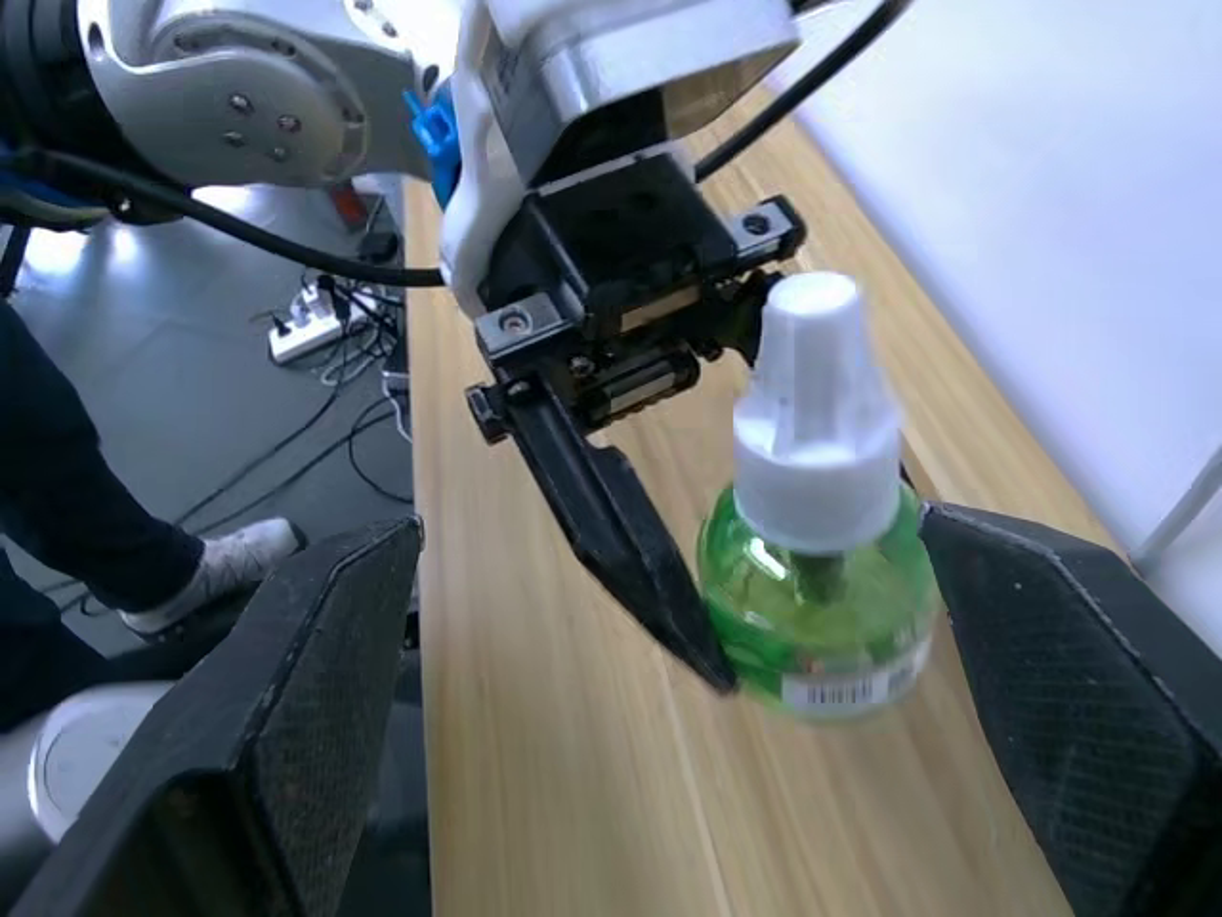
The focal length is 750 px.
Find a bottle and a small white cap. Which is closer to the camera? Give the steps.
Bottle: pixel (816, 572), depth ≈ 13.3 cm
Small white cap: pixel (816, 415), depth ≈ 11.3 cm
Compare the depths: 11.3 < 13.3
Closer: small white cap
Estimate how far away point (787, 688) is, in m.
0.141
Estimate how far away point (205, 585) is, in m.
1.059
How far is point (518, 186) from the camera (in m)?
0.156
